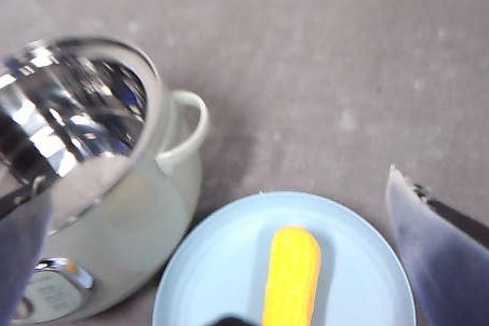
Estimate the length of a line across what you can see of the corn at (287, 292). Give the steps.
Physical size ~ 3.7 cm
Opposite edges: (266, 289), (315, 296)
Size in the image = sqrt((315 - 266)**2 + (296 - 289)**2) = 49 px
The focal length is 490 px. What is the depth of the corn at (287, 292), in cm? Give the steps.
Distance from the camera = focal length * physical size / size in the image = 490 * 3.7 / 49 = 37.0 cm
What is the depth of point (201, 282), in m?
0.415
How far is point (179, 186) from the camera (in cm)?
40.6
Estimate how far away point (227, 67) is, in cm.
61.7
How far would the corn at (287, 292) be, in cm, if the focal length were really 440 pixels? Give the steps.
Distance from the camera = focal length * physical size / size in the image = 440 * 3.7 / 49 = 33.2 cm
